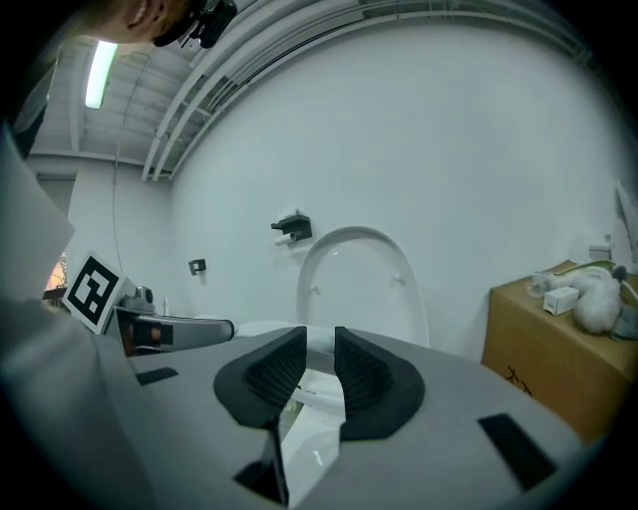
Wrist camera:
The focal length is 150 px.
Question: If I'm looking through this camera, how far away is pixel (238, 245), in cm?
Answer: That's 93.6cm.

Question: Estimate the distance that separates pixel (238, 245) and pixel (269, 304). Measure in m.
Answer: Around 0.439m, point to point.

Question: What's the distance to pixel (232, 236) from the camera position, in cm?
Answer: Pixel (232, 236) sits about 96.0cm away.

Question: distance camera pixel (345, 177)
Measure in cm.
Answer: I'd estimate 62.4cm.

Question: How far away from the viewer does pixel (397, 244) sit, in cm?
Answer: The camera is 36.7cm from pixel (397, 244).

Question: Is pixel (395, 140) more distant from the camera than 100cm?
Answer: no

